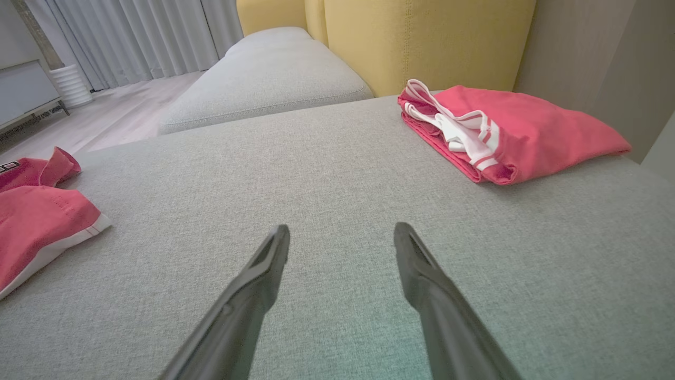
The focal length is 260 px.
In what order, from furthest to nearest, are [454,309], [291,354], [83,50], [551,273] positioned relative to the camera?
[83,50]
[551,273]
[291,354]
[454,309]

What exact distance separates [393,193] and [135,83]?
4.364 metres

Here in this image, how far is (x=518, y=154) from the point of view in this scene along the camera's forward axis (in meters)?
0.211

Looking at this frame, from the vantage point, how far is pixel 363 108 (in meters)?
0.399

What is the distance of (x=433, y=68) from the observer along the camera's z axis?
0.558 metres

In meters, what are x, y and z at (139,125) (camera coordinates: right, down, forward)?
(-1.376, -0.590, 1.768)

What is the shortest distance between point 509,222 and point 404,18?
0.508m

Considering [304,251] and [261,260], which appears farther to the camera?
[304,251]

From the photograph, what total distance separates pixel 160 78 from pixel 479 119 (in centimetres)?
423.4

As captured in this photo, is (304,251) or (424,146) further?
(424,146)

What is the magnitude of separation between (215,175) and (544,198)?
0.305 metres

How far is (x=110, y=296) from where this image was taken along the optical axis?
174 millimetres

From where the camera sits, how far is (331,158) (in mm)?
276

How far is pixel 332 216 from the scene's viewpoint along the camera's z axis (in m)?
0.212

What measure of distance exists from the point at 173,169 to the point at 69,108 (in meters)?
3.602

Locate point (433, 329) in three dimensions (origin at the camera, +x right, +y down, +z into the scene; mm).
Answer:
(26, 32, 71)

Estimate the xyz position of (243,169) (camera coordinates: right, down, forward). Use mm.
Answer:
(-99, -44, 272)

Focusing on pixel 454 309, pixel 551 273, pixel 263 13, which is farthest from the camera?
pixel 263 13

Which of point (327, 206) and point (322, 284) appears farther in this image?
point (327, 206)

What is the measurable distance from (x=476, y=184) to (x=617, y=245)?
0.105 metres

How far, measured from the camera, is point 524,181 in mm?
207

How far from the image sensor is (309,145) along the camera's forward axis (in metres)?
0.303

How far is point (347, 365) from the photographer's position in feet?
0.456
